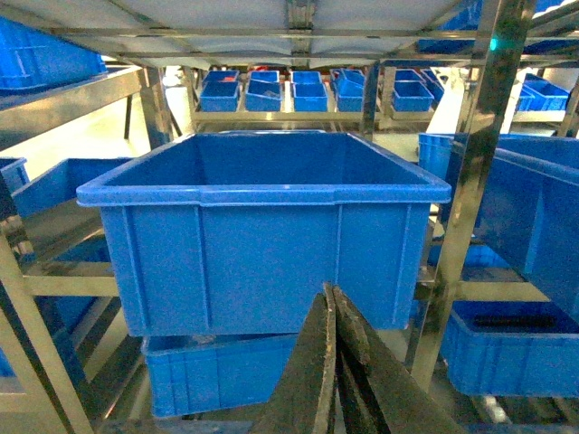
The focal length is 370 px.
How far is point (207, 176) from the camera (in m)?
0.789
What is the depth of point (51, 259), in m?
0.594
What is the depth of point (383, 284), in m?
0.383
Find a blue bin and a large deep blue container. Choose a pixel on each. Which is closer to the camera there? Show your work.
Blue bin: at (270, 216), depth ≈ 34.2 cm
Large deep blue container: at (16, 171), depth ≈ 123.8 cm
Depths: 34.2 < 123.8
Answer: blue bin
